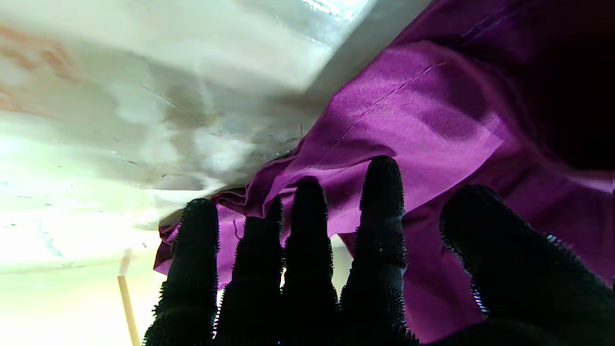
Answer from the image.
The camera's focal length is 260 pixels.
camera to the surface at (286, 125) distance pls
9.0cm or so.
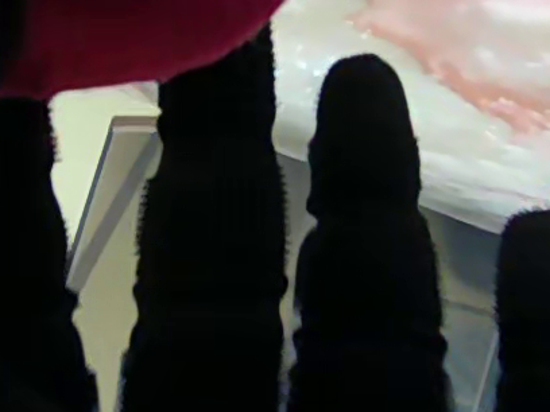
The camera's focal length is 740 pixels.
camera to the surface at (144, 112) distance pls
47.5cm or so.
